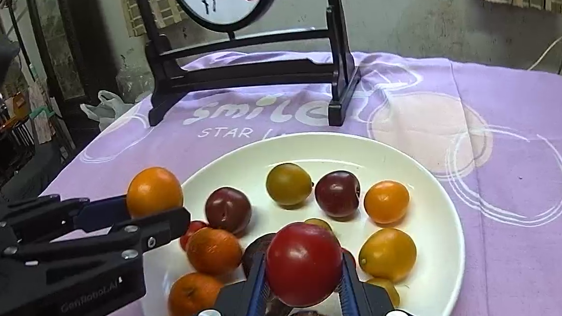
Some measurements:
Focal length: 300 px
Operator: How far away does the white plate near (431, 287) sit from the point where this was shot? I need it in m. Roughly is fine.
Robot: 0.19 m
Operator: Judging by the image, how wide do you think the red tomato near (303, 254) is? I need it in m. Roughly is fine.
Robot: 0.03 m
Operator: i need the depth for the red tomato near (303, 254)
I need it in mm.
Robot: 107 mm
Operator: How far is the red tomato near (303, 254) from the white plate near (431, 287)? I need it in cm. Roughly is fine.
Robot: 13 cm
